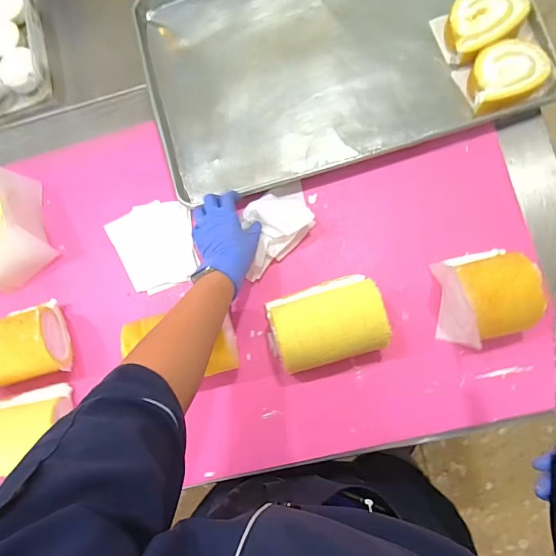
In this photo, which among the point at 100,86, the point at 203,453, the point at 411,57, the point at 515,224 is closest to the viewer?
the point at 203,453

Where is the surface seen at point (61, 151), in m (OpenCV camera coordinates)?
(-0.388, -0.219, 0.759)

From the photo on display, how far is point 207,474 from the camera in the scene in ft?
1.916

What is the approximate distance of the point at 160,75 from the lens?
738 mm

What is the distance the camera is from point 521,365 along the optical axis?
23.77 inches

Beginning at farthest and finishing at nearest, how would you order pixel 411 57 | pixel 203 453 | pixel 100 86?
1. pixel 100 86
2. pixel 411 57
3. pixel 203 453

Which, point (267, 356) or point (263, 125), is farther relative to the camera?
point (263, 125)

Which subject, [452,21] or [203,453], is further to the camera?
[452,21]

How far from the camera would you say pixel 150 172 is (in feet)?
2.367

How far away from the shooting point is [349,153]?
0.697m

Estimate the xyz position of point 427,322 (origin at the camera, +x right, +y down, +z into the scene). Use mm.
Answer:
(220, 71, 631)

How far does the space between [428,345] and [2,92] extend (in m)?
0.813

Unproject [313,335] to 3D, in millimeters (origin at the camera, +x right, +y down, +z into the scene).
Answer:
(46, 81, 557)

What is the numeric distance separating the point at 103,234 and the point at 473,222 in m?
0.584

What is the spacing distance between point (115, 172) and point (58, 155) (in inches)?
4.95

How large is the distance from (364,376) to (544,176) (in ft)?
1.286

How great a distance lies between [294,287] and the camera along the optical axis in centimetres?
66.1

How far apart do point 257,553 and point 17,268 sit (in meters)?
0.623

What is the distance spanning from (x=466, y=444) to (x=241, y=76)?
3.773 ft

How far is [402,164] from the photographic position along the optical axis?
675 millimetres

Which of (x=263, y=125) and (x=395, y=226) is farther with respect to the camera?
(x=263, y=125)

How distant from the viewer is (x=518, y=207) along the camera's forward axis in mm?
658

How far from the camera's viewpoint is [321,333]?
559 millimetres
